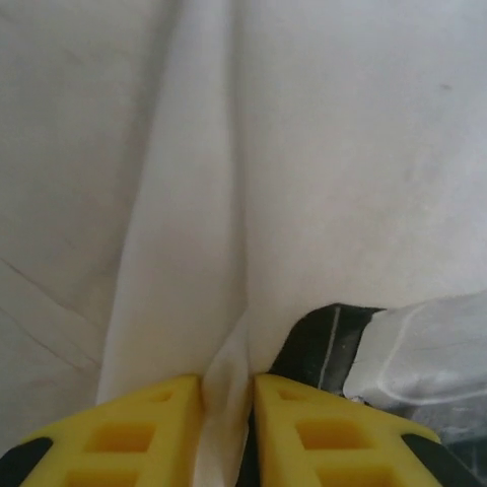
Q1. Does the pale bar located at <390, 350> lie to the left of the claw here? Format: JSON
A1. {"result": false}

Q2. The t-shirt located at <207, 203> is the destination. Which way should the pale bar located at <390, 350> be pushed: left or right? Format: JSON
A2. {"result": "left"}

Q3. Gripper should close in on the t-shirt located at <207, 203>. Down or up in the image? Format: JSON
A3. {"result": "up"}

